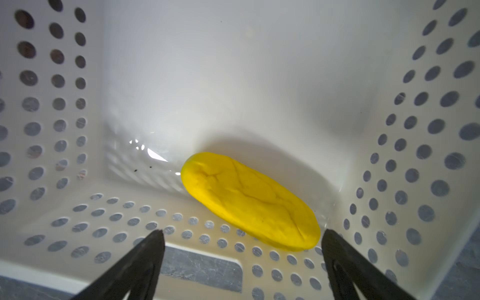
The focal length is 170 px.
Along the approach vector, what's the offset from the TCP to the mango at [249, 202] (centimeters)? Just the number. 3.7
